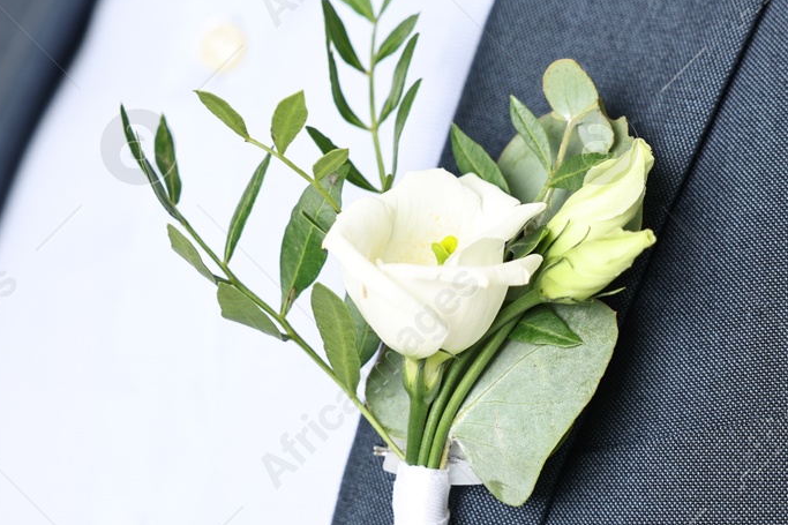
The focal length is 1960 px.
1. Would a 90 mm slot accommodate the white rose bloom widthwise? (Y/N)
Y
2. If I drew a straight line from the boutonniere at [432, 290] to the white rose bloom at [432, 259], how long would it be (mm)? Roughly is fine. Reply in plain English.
Around 21 mm, point to point.
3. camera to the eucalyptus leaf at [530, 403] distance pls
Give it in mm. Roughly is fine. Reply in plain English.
Its depth is about 329 mm.
